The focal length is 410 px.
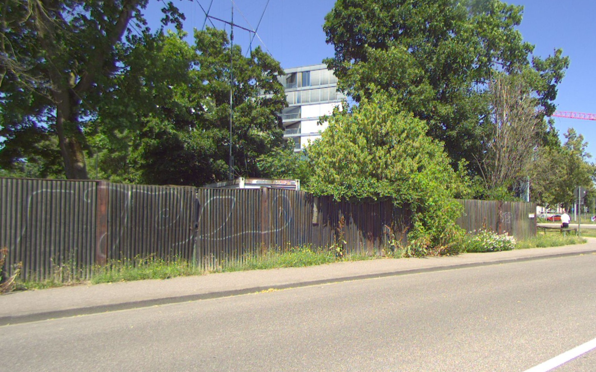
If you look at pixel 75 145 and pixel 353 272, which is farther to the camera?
pixel 75 145

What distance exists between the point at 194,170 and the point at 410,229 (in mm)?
21439

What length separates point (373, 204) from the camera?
44.4 feet

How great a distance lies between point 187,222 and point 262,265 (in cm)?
214

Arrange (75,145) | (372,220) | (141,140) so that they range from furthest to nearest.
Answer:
(141,140) > (75,145) > (372,220)

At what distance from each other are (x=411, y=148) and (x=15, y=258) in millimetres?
14100

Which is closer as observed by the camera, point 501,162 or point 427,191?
point 427,191

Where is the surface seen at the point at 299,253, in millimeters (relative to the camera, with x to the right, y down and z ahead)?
(53, 1799, 11242)

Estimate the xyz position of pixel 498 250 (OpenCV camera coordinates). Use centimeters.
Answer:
(735, 229, 1456)

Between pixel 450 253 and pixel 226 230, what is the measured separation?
25.4 ft

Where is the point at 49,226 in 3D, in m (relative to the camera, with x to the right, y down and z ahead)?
(-4.94, 0.79, 8.33)

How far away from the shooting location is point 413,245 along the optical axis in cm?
1345

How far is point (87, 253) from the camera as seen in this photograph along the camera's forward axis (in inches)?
344

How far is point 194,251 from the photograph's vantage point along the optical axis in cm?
999

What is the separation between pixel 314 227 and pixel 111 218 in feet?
18.1

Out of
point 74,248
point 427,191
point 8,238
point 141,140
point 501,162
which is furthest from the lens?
point 141,140

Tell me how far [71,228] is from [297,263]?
5297mm

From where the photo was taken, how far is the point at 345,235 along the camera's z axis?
12.8m

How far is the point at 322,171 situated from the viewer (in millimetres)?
17535

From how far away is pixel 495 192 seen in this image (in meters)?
18.9

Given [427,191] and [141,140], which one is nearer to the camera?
[427,191]

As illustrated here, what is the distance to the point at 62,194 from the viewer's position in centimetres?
855

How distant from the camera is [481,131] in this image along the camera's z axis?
20289mm
